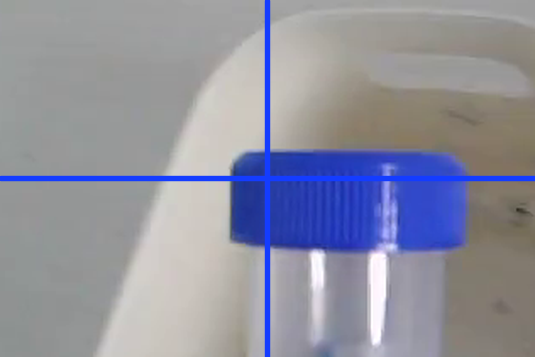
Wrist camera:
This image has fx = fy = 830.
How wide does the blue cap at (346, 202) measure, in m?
0.012 metres.
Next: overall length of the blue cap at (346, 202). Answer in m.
0.030 metres.
